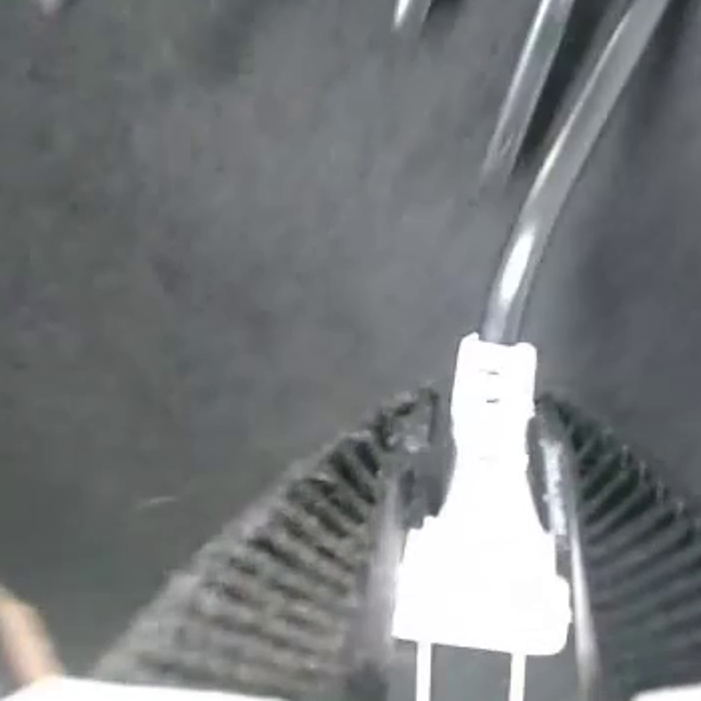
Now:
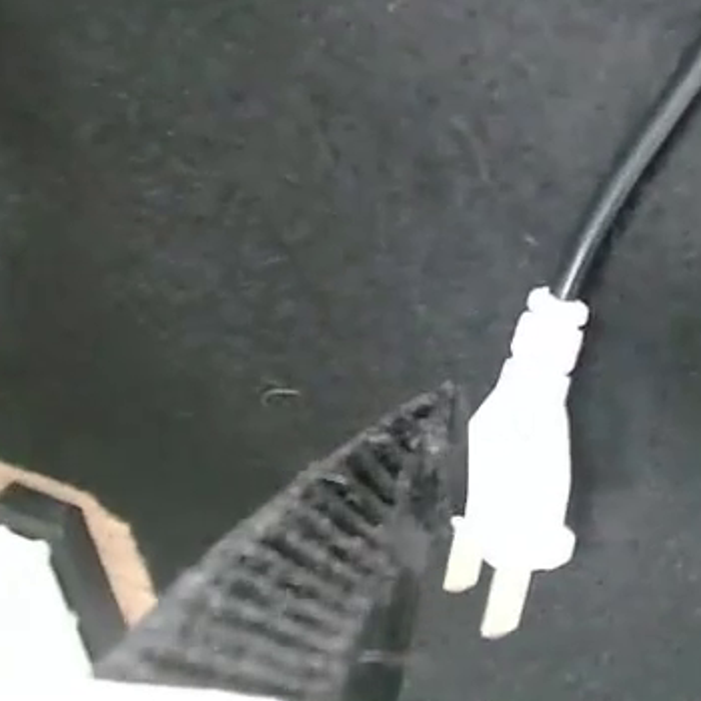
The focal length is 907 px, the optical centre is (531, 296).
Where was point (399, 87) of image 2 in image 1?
[237, 262]
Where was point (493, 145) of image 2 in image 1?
[322, 306]
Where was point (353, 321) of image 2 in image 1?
[215, 444]
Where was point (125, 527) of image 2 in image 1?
[31, 609]
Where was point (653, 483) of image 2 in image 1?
hidden
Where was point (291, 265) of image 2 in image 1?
[156, 401]
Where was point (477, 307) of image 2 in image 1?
[321, 432]
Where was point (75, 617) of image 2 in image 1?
out of view
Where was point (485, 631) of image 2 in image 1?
hidden
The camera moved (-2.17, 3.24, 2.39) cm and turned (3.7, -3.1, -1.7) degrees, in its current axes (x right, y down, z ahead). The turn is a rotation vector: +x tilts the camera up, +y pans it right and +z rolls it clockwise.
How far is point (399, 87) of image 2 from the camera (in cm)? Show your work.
Same point in image 1: (237, 262)
Lens distortion: small
Corrected for the turn = (237, 262) rotated by (-3.7, 3.1, 1.7) degrees = (291, 313)
Parallax in y = 313 - 87 = 226 px
Pixels from centre = 313 - 296 = 17 px
Depth = (focal length * move down - pixels from centre * move ahead) / parallax = (907 * 3.24 - 17 * 2.39) / 226 = (2938.68 - 40.63) / 226 = 2898.05 / 226 = 12.8 cm
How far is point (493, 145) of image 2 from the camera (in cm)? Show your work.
Same point in image 1: (322, 306)
Lens distortion: small
Corrected for the turn = (322, 306) rotated by (-3.7, 3.1, 1.7) degrees = (372, 359)
Parallax in y = 359 - 145 = 214 px
Pixels from centre = 359 - 296 = 63 px
Depth = (focal length * move down - pixels from centre * move ahead) / parallax = (907 * 3.24 - 63 * 2.39) / 214 = (2938.68 - 150.57) / 214 = 2788.11 / 214 = 13.0 cm
